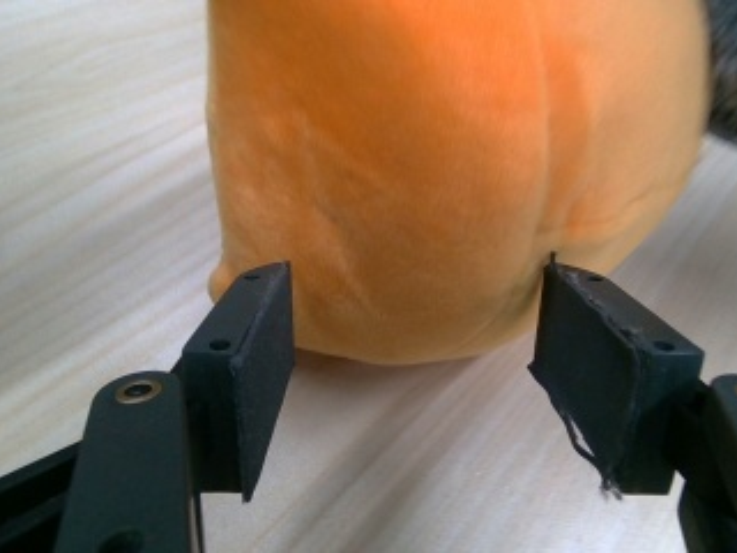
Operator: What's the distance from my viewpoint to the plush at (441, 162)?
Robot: 3.9 in, roughly.
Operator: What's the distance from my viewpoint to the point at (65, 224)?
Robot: 6.7 in, roughly.
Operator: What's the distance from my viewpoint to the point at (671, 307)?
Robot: 7.0 in, roughly.
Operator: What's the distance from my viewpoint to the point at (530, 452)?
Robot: 5.5 in, roughly.
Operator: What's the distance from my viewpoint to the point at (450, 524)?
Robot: 5.0 in, roughly.
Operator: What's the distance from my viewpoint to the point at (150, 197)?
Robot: 7.1 in, roughly.
